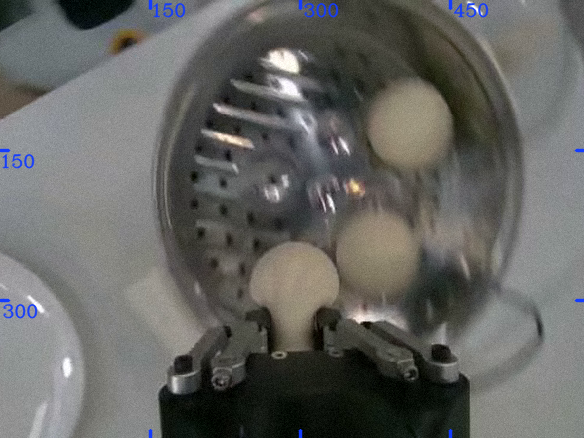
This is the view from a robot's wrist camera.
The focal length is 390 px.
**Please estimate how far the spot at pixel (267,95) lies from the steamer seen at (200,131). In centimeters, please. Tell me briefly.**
Just about 6.6 centimetres.

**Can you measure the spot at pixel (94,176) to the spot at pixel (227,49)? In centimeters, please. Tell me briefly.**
About 23.5 centimetres.

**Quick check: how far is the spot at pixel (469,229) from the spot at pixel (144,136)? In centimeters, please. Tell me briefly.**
About 36.1 centimetres, straight-line.

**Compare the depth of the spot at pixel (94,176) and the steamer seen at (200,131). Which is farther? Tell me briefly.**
Farther: the spot at pixel (94,176)

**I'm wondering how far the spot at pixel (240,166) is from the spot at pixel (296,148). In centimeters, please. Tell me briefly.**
Close to 5.2 centimetres.

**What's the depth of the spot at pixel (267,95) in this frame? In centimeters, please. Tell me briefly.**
Close to 33.7 centimetres.

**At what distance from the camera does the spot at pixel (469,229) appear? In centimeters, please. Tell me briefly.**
35.2 centimetres.

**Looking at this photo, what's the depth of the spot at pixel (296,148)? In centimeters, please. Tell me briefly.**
The camera is 34.8 centimetres from the spot at pixel (296,148).

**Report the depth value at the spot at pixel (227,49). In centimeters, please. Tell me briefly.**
The camera is 31.0 centimetres from the spot at pixel (227,49).

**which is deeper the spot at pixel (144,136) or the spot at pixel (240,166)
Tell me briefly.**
The spot at pixel (144,136) is the more distant one.

